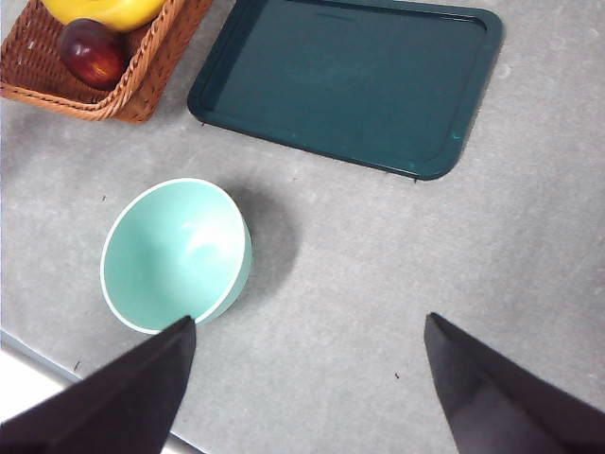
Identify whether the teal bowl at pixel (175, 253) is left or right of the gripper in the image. left
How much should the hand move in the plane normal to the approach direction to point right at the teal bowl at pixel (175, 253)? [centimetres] 11.9 centimeters left, 8.8 centimeters down
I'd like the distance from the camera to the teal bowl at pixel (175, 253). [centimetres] 37.7 centimeters
